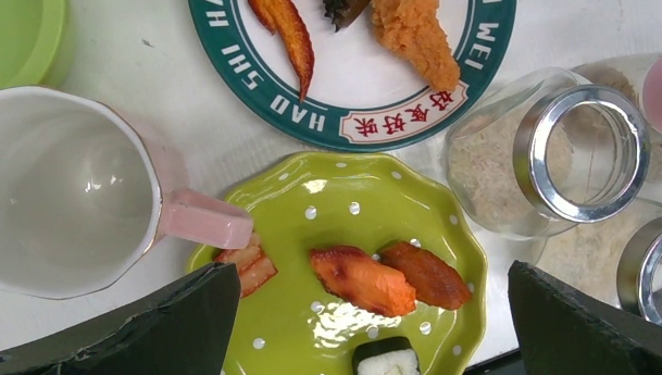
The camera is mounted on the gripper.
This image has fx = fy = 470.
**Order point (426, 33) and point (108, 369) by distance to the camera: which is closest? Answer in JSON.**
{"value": "point (108, 369)"}

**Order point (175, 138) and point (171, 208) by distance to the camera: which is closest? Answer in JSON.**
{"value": "point (171, 208)"}

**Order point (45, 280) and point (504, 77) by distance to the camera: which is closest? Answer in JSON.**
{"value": "point (45, 280)"}

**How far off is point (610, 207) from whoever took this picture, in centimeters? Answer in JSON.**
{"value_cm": 22.4}

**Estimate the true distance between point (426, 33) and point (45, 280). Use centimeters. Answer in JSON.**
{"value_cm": 23.0}

